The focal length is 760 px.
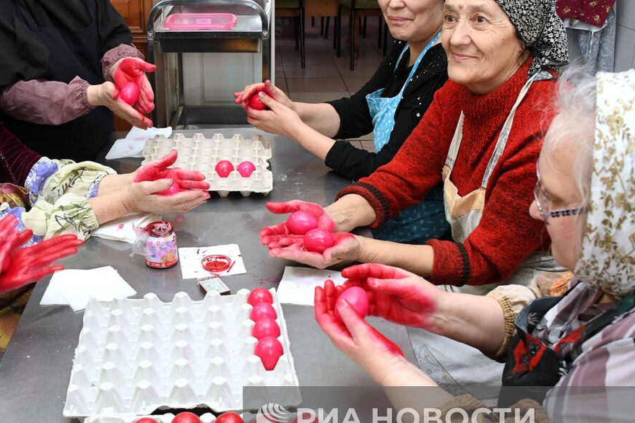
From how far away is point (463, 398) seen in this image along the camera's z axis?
127 cm

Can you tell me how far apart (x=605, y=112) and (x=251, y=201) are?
127 cm

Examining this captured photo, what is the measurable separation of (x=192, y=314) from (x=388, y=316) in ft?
1.28

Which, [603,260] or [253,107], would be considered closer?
[603,260]

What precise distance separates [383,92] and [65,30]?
46.1 inches

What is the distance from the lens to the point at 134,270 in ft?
5.88

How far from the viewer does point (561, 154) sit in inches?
45.3

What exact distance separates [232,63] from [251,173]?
8.32 feet

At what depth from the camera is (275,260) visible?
1840mm

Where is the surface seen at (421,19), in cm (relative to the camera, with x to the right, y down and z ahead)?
(31, -57, 233)

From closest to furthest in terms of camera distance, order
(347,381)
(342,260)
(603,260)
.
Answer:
1. (603,260)
2. (347,381)
3. (342,260)

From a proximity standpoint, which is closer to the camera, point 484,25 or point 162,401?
point 162,401

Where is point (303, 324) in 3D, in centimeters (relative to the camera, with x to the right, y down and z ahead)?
(-3, 23, 160)

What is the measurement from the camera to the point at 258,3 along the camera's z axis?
434cm

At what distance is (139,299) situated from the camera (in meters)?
1.60

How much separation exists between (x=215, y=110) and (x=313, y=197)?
1.97 m

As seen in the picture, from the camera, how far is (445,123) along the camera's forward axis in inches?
84.8

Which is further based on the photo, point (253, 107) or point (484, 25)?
point (253, 107)

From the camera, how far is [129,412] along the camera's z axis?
128 centimetres

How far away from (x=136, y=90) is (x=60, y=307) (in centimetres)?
106

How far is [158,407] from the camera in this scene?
1.29 metres

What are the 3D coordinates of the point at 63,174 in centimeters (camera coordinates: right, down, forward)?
(-73, -11, 215)

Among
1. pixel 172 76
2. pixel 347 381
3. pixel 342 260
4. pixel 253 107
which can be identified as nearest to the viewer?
pixel 347 381
